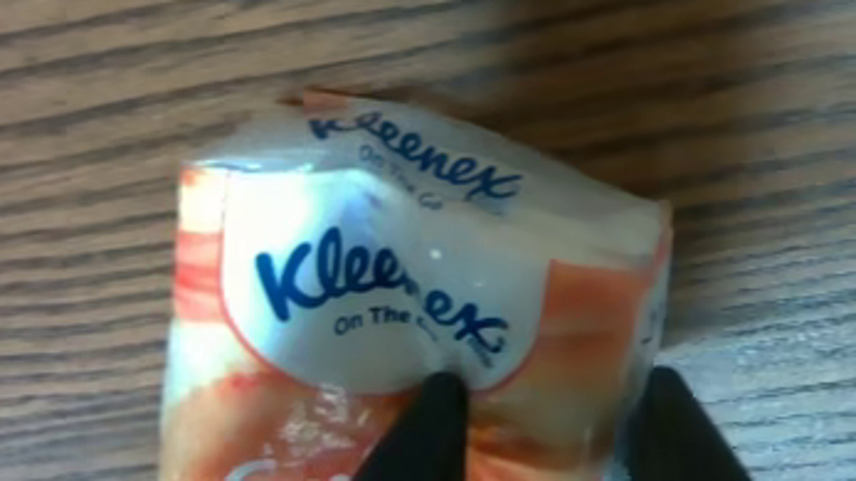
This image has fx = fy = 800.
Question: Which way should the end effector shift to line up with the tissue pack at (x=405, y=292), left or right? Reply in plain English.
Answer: Left, I think.

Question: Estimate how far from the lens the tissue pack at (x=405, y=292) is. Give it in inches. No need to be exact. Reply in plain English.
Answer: I'd say 3 inches.

